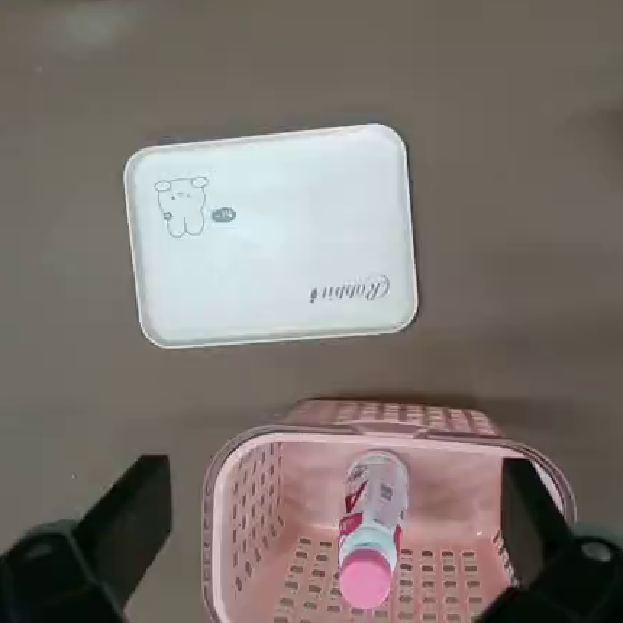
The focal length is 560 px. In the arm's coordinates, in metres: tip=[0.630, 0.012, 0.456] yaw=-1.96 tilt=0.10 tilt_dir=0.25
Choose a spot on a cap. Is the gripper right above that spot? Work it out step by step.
Cap: pixel (364, 580)
Going straight down, the gripper lands at: (394, 310)
Error right in the image ~ -0.015 m
Error up in the image ~ -0.185 m
Image right, in the arm's axes = (cos(yaw), sin(yaw)) = (cos(-1.96), sin(-1.96)) = (-0.379, -0.925)
Image up, in the arm's axes = (-sin(yaw), cos(yaw)) = (0.925, -0.379)
Move = error right * image right + error up * image up = -0.015 * (-0.379, -0.925) + (-0.185) * (0.925, -0.379) = (-0.165, 0.084) m
Target = tip + move = (0.630, 0.012) + (-0.165, 0.084) = (0.465, 0.096) m
Distance to move = sqrt((-0.165)**2 + 0.084**2) = 0.185 m
Lined up (within 0.02 m)? 0.185 >= 0.02, so no
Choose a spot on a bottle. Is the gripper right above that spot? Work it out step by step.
Bottle: pixel (377, 477)
Going straight down, the gripper lands at: (394, 310)
Error right in the image ~ -0.013 m
Error up in the image ~ -0.155 m
Image right, in the arm's axes = (cos(yaw), sin(yaw)) = (cos(-1.96), sin(-1.96)) = (-0.379, -0.925)
Image up, in the arm's axes = (-sin(yaw), cos(yaw)) = (0.925, -0.379)
Move = error right * image right + error up * image up = -0.013 * (-0.379, -0.925) + (-0.155) * (0.925, -0.379) = (-0.138, 0.071) m
Target = tip + move = (0.630, 0.012) + (-0.138, 0.071) = (0.492, 0.083) m
Distance to move = sqrt((-0.138)**2 + 0.071**2) = 0.155 m
Lined up (within 0.02 m)? 0.155 >= 0.02, so no
